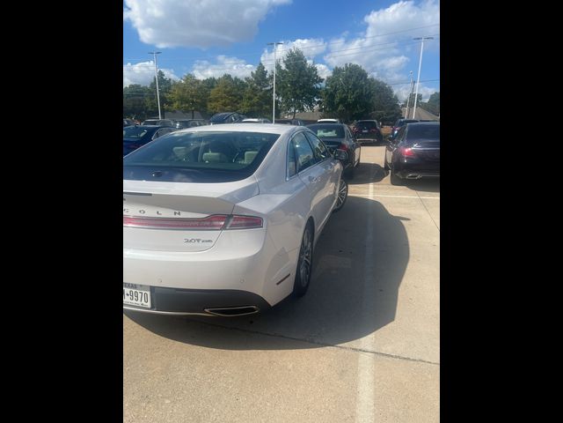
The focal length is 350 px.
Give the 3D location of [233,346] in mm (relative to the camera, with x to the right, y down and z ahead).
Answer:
(-354, 996, 2613)

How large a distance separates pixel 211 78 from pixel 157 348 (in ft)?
215

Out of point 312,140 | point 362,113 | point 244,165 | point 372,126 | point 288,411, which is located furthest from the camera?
point 362,113

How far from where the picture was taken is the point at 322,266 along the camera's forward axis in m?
3.98

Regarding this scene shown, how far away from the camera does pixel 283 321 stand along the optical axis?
2.93 m

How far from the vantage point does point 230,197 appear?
2.27 m

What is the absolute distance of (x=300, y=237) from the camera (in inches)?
116

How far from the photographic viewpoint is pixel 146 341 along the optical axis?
269 cm

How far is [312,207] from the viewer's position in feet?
11.4

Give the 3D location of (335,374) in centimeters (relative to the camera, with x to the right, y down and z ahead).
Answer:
(35, 106, 232)

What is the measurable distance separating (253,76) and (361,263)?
56.0 meters

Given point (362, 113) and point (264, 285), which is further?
point (362, 113)

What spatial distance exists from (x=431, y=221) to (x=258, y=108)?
48.4 meters

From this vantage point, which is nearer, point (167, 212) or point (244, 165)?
point (167, 212)

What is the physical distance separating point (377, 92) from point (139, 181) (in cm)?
7416

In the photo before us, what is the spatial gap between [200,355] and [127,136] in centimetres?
1087

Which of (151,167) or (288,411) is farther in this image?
(151,167)

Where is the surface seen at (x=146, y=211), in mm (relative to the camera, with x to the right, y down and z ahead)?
(-886, -3, 2324)

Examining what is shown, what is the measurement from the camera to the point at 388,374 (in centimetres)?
232

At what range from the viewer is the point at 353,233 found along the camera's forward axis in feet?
16.7

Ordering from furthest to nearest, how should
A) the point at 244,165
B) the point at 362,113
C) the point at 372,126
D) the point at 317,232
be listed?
the point at 362,113 → the point at 372,126 → the point at 317,232 → the point at 244,165

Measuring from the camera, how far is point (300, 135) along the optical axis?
4.07 metres

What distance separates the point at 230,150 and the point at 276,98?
5266cm
